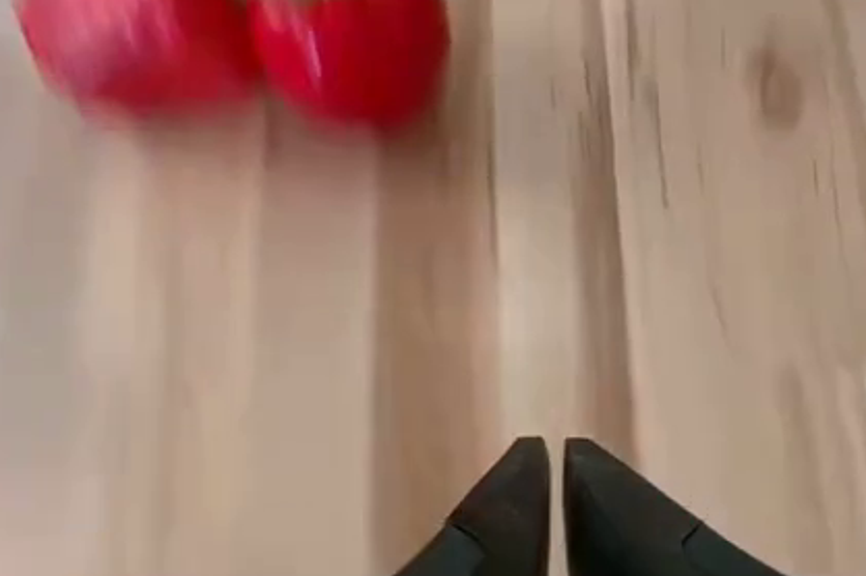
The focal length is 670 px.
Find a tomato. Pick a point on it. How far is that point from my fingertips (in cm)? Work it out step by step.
Where the fingertips would meet: at (562, 473), depth ≈ 11.0 cm
Tomato: at (351, 32), depth ≈ 19.7 cm
Ahead = object depth − fingertip depth = 19.7 − 11.0 = 8.7 cm
Right of the fingertips ≈ -5.4 cm
Down from the fingertips ≈ -11.4 cm
Distance = √(ahead² + right² + down²) = √(8.7² + (-5.4)² + (-11.4)²) = 15.3 cm
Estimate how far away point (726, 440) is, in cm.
21.8
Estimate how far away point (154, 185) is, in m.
0.24
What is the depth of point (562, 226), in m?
0.24
